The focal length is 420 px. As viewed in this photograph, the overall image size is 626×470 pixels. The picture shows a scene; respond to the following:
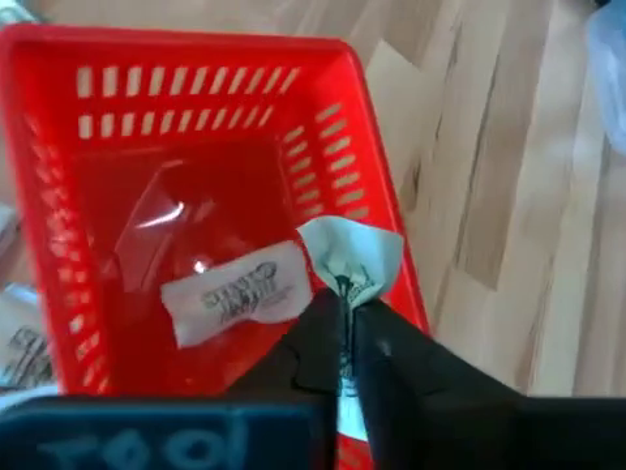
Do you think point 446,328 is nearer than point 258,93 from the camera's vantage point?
No

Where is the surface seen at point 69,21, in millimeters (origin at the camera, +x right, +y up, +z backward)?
(-95, 83, -163)

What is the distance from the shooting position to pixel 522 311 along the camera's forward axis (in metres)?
0.267

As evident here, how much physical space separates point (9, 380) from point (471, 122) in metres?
0.270

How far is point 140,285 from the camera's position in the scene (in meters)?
0.159

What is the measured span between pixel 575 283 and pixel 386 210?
22.3cm

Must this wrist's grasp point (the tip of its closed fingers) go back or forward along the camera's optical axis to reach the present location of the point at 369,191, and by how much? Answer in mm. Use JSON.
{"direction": "forward", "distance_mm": 48}

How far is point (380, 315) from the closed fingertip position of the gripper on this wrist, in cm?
2.2

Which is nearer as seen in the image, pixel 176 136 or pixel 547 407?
pixel 547 407

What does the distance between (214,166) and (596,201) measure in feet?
1.001

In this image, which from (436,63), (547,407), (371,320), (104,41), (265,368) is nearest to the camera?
(547,407)

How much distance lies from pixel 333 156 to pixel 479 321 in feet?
0.471

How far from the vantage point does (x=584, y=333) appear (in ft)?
0.973

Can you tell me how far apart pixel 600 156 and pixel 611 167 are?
0.054 feet

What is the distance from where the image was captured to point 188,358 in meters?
0.163

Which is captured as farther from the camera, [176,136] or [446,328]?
[446,328]

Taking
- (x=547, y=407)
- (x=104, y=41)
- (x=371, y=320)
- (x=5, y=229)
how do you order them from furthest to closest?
(x=5, y=229)
(x=104, y=41)
(x=371, y=320)
(x=547, y=407)

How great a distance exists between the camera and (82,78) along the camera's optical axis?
0.399 ft

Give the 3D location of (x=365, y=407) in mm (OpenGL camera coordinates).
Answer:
(11, -35, -84)

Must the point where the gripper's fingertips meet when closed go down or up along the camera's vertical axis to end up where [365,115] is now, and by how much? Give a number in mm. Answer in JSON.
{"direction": "up", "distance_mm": 63}

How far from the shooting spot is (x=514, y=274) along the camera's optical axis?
0.881 ft

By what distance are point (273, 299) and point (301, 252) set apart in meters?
0.025

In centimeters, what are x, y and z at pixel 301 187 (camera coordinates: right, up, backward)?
(-0.5, 2.1, -18.7)

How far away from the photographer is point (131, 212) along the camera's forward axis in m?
0.161

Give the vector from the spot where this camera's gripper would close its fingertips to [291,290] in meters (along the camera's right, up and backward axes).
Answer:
(-0.019, -0.004, -0.070)

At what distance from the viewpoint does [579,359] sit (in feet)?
0.948

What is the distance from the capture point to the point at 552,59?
330 mm
